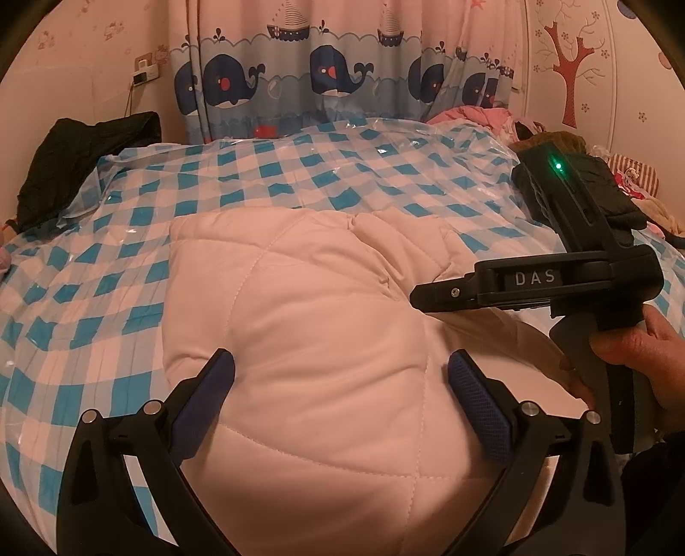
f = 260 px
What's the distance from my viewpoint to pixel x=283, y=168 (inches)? About 24.2in.
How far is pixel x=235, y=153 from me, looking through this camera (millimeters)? Maybe 654mm.
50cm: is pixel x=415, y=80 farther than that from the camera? yep
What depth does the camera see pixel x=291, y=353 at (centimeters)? The camera is 11.1cm from pixel x=291, y=353.
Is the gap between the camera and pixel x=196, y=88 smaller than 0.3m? nope
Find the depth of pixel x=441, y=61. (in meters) Somewhere near 0.835m.
